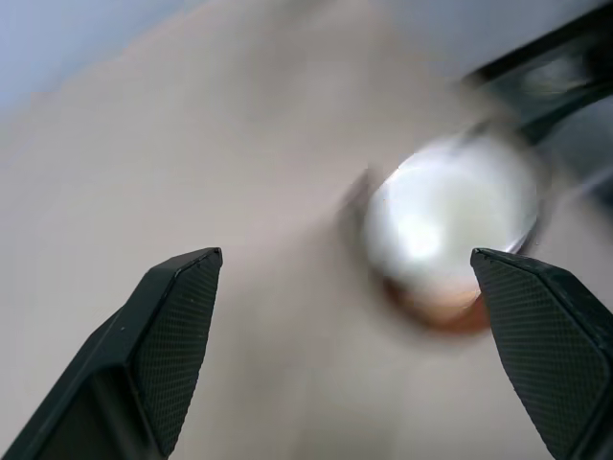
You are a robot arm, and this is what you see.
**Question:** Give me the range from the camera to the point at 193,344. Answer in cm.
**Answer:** 8.2 centimetres.

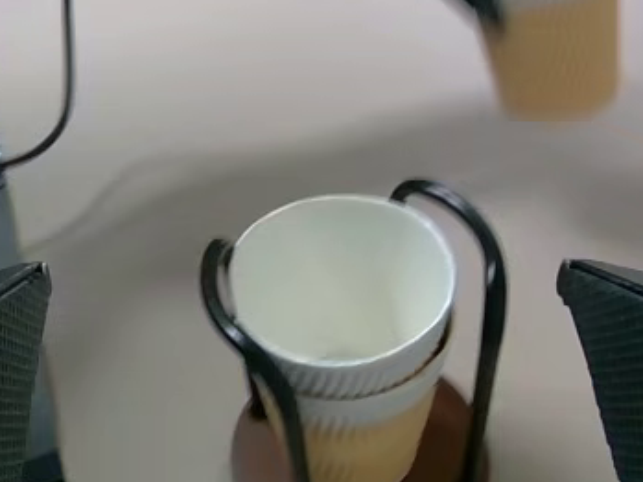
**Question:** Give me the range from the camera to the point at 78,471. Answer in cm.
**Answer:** 31.6 centimetres.

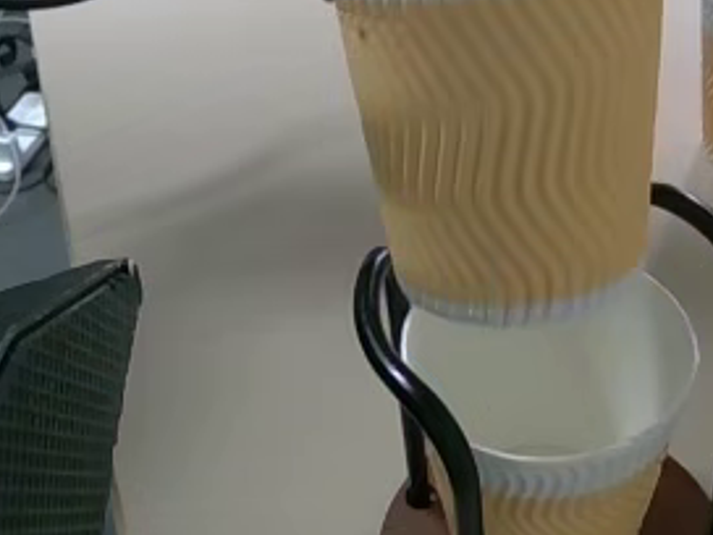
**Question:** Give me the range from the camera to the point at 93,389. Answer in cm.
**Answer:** 9.1 centimetres.

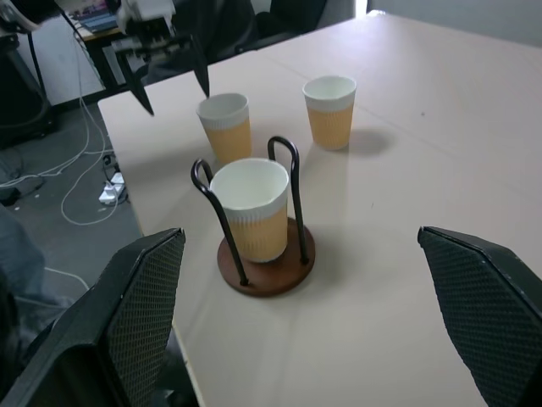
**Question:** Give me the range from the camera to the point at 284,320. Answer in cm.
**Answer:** 29.8 centimetres.

